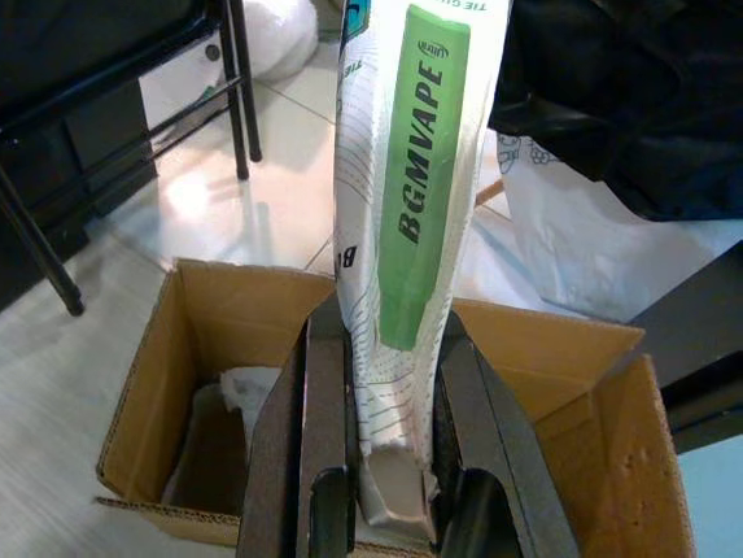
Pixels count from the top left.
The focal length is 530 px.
Question: Determine the length of the green label located at (436, 44).
A: 3.6 inches
B: 0.9 inches
C: 1.8 inches
Answer: C

Question: Looking at this photo, what's the depth of the green label located at (436, 44)?
A: 8.3 inches
B: 2.8 inches
C: 14.4 inches
D: 4.8 inches
Answer: B

Question: How far is the cardboard box from where the picture was taken?
A: 15.2 inches
B: 21.8 inches
Answer: B

